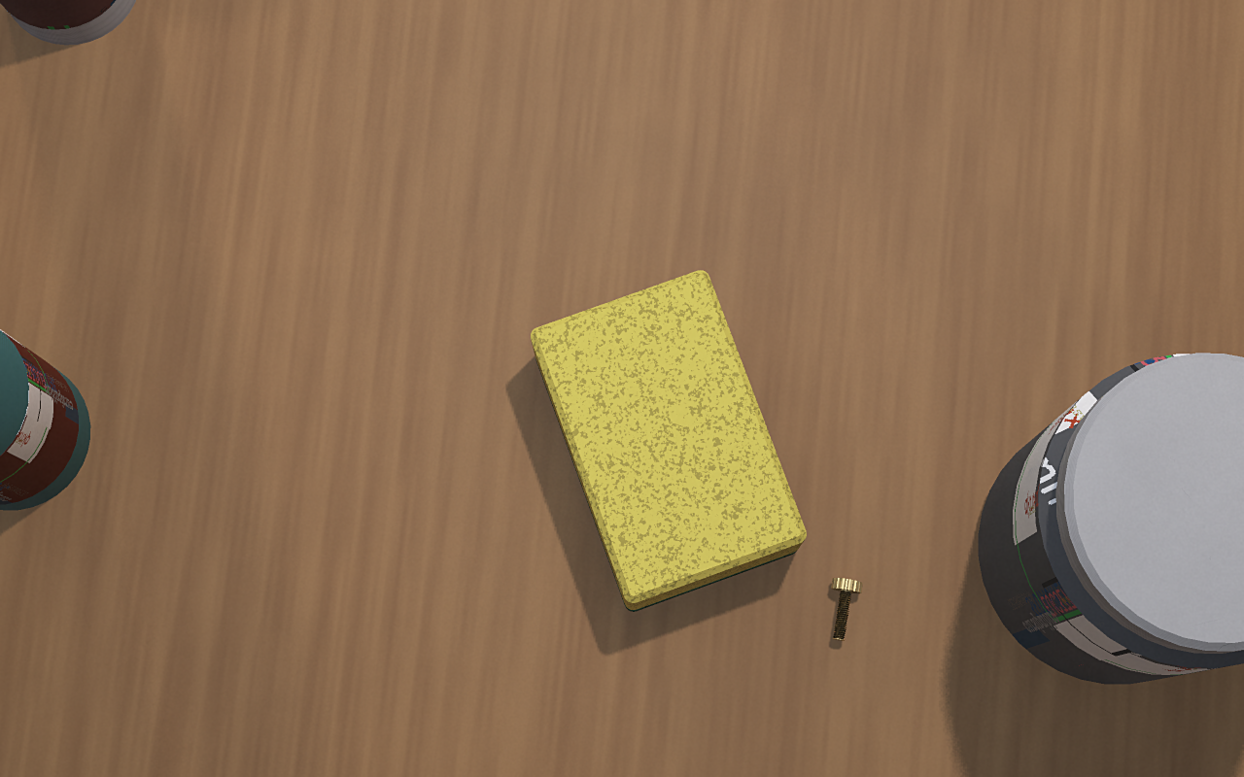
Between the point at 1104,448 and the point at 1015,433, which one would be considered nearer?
the point at 1104,448

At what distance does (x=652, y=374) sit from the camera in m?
0.644

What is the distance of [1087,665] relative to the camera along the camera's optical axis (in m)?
0.619

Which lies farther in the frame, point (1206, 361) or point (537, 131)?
point (537, 131)

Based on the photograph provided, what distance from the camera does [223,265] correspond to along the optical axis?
0.689 meters

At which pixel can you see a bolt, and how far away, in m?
(844, 603), 0.661 m

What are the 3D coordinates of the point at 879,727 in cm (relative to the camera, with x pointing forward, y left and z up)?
(66.0, -8.0, -10.6)

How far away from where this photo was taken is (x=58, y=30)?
0.689m

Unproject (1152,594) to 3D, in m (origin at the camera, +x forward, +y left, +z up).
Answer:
(0.540, -0.135, -0.053)

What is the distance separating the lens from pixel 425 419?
0.679m

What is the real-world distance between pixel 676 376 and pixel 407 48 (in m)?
0.152

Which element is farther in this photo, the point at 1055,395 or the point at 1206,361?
the point at 1055,395

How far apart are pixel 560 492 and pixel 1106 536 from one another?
0.640 ft

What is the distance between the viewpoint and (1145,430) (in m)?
0.548

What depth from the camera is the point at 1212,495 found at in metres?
0.545

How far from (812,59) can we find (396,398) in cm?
17.7

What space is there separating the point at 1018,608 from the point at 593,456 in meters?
0.134

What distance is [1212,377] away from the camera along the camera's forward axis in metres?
0.550
